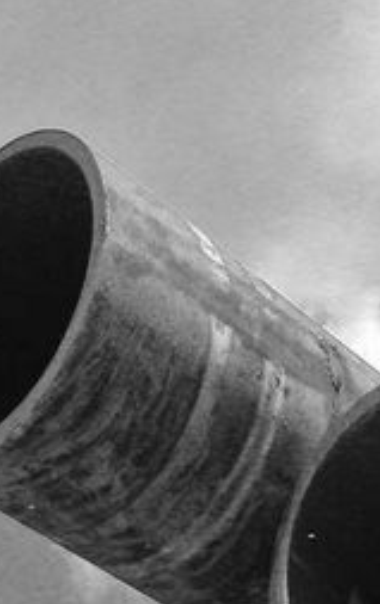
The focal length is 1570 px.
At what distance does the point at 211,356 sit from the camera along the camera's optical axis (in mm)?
4055

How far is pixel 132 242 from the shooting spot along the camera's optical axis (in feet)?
12.9

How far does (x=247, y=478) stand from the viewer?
162 inches

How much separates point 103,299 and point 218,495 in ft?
2.15

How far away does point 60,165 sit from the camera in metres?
4.18

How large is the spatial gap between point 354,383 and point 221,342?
0.61 m

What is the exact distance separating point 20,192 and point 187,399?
77 centimetres

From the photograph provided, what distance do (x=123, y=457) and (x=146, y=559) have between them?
0.39m

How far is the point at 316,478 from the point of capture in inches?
159

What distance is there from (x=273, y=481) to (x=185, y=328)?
505 millimetres

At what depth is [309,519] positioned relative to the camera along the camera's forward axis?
405cm

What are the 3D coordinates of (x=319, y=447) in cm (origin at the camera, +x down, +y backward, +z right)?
(38, -408, 34)

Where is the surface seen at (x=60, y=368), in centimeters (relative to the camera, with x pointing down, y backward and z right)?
(16, -378, -31)

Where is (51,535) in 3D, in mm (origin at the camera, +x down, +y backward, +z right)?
(624, -4157, -371)

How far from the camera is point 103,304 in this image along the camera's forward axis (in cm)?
381

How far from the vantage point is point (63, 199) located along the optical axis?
430 centimetres

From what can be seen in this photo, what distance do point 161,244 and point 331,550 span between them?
3.03ft

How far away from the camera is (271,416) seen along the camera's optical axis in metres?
4.18
